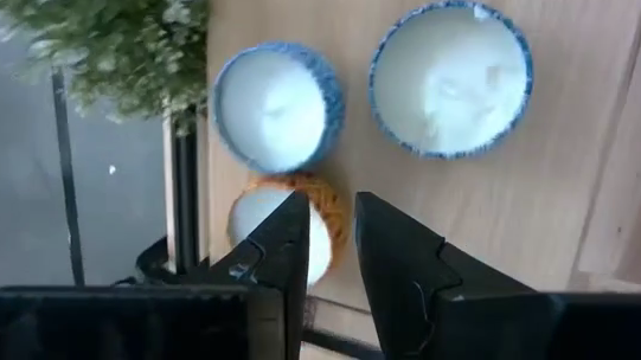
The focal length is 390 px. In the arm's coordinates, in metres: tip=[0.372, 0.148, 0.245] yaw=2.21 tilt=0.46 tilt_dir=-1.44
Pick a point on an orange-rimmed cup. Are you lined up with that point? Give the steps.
Orange-rimmed cup: pixel (319, 197)
Going straight down, the gripper lands at: (391, 166)
Offset right in the picture ≈ -0.027 m
Offset up in the picture ≈ -0.011 m
Picture right, in the arm's axes = (cos(yaw), sin(yaw)) = (cos(2.21), sin(2.21)) = (-0.597, 0.803)
Picture up, in the arm's axes = (-sin(yaw), cos(yaw)) = (-0.803, -0.597)
Move = offset right · picture right + offset up · picture up = -0.027 · (-0.597, 0.803) + (-0.011) · (-0.803, -0.597) = (0.025, -0.015) m
Target = tip + move = (0.372, 0.148) + (0.025, -0.015) = (0.397, 0.133) m
Length of the move = √(0.025² + (-0.015)²) = 0.029 m
Lined up (within 0.02 m)? 0.029 ≥ 0.02, so no
